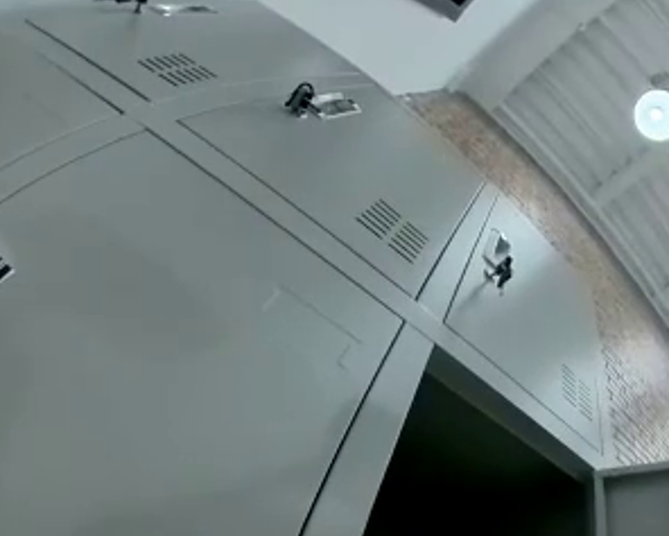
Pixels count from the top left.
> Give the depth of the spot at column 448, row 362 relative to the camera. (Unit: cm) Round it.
26 cm
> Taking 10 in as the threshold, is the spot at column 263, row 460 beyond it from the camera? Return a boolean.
False
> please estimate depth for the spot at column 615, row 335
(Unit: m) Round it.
1.61 m
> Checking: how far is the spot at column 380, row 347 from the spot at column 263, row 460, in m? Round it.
0.11 m
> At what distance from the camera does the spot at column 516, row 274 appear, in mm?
419 mm
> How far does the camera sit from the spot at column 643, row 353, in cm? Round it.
174 cm
